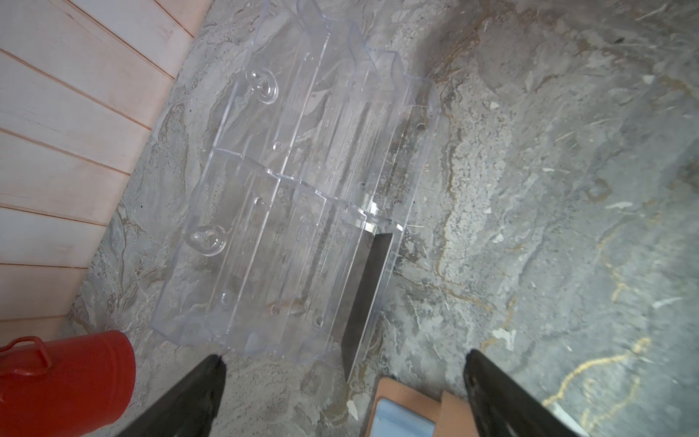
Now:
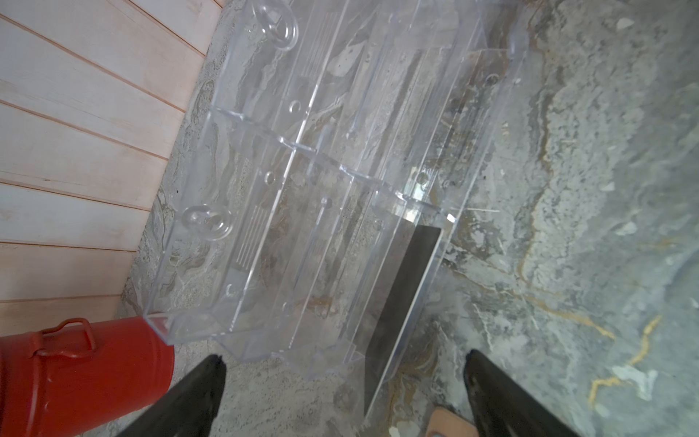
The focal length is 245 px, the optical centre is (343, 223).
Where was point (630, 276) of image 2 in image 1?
[500, 269]
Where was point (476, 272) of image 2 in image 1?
[408, 272]
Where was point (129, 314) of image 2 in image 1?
[78, 334]
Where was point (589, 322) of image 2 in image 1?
[479, 302]
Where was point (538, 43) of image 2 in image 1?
[446, 110]
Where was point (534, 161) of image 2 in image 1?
[444, 191]
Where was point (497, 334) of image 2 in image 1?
[423, 317]
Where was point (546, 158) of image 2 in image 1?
[452, 190]
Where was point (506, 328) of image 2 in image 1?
[429, 311]
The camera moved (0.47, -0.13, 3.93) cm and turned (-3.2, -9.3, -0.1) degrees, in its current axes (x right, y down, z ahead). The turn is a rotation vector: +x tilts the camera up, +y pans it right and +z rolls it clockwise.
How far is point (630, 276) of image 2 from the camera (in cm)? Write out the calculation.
Match in image 1: (500, 269)
Lens distortion: small
Corrected for the turn = (500, 269) rotated by (3.2, 9.3, 0.1) degrees = (561, 260)
Shift in x = 561 - 630 = -69 px
Pixels from centre = 561 - 343 = 218 px
Depth = (focal length * move right - pixels from centre * move ahead) / shift = (245 * 0.47 - 218 * 3.93) / (-69) = (115.15 - 856.74) / (-69) = -741.59 / (-69) = 10.7 cm
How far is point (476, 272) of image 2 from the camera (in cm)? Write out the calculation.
Match in image 1: (408, 272)
Lens distortion: small
Corrected for the turn = (408, 272) rotated by (3.2, 9.3, 0.1) degrees = (452, 260)
Shift in x = 452 - 476 = -24 px
Pixels from centre = 452 - 343 = 109 px
Depth = (focal length * move right - pixels from centre * move ahead) / shift = (245 * 0.47 - 109 * 3.93) / (-24) = (115.15 - 428.37) / (-24) = -313.22 / (-24) = 13.1 cm
